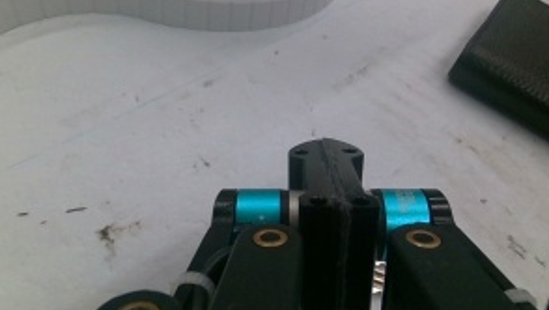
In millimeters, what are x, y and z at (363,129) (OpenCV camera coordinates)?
(38, -11, 175)

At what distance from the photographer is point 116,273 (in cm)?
12.1

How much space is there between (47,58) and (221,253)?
5.25 inches

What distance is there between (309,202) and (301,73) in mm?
116

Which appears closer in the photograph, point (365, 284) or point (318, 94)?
point (365, 284)

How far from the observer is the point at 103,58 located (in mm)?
174

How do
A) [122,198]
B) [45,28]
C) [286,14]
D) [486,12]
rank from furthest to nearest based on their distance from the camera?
[486,12] > [286,14] > [45,28] > [122,198]

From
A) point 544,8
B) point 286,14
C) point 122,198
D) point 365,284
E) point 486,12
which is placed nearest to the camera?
point 365,284

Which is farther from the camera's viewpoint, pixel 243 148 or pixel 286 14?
pixel 286 14

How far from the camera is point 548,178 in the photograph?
0.177 m

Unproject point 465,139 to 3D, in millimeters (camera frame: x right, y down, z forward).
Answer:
(87, -7, 183)

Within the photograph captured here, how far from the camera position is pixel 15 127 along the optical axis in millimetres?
146

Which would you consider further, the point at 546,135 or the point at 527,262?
the point at 546,135

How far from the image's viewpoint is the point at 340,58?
20.2 cm

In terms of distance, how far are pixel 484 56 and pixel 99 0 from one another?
0.588 feet

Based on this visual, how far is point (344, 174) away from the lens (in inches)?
3.71

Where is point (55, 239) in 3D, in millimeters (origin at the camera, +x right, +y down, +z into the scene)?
(-67, 26, 124)

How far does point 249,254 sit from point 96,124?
10.7cm

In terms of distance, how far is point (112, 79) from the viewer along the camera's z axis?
167 millimetres

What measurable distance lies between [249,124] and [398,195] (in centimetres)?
8.7

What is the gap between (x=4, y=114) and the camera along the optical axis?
0.486 ft

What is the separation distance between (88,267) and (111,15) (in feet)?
0.399

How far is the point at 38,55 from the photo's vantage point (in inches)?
6.63
